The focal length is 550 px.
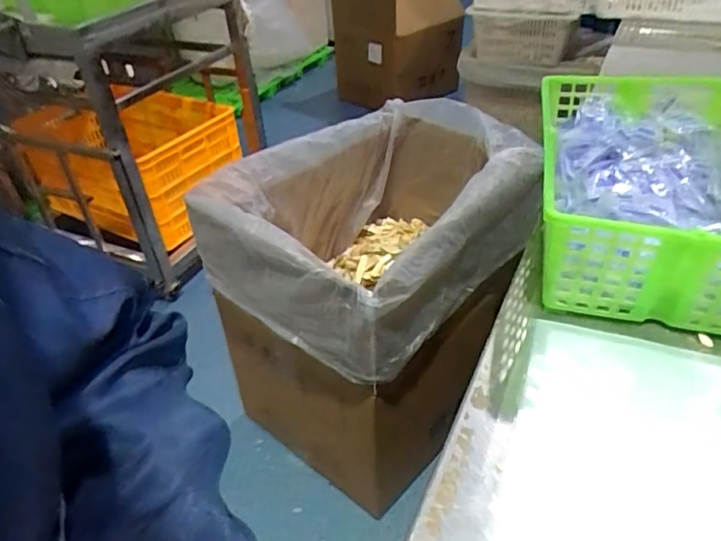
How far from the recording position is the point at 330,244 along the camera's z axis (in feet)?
4.178

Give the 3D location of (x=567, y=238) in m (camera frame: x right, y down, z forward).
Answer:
(0.160, -0.025, 0.425)

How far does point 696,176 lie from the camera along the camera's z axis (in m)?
0.559

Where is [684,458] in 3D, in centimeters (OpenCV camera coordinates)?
(21.7, 12.6, 36.2)

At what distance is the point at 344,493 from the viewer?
3.660 feet

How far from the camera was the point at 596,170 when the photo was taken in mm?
595

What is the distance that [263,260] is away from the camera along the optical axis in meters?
0.869

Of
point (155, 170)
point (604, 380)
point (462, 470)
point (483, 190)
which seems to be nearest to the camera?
point (462, 470)

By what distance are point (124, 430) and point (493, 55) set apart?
187.8 cm

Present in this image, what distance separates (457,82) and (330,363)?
1.602 meters

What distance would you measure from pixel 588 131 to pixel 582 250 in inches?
9.49

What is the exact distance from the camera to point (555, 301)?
0.470 m

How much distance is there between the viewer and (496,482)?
1.170 ft

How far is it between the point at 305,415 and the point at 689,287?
766 millimetres

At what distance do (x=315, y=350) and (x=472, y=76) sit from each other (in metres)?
1.503

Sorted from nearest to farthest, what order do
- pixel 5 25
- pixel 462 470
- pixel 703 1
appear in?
pixel 462 470 < pixel 703 1 < pixel 5 25

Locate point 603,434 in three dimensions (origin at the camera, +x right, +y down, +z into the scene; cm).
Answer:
(17.2, 11.6, 38.4)

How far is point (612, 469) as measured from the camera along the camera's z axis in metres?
0.363

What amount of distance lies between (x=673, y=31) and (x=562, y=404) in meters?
0.989

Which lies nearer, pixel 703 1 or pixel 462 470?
pixel 462 470

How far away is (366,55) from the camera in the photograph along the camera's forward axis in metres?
2.670

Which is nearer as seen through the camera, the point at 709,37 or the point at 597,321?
the point at 597,321

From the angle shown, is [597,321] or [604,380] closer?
[604,380]
